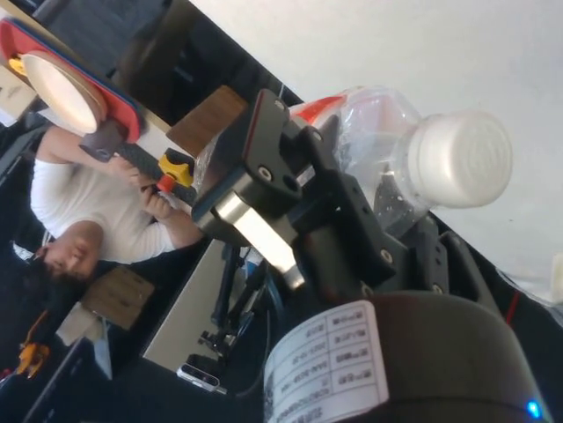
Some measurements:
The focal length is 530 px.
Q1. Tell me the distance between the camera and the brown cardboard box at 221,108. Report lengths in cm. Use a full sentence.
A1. From where the picture was taken, the brown cardboard box at 221,108 is about 100.9 centimeters away.

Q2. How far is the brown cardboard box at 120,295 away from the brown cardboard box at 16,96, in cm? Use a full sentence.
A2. Taking depth into account, the brown cardboard box at 120,295 and the brown cardboard box at 16,96 are 239.5 centimeters apart.

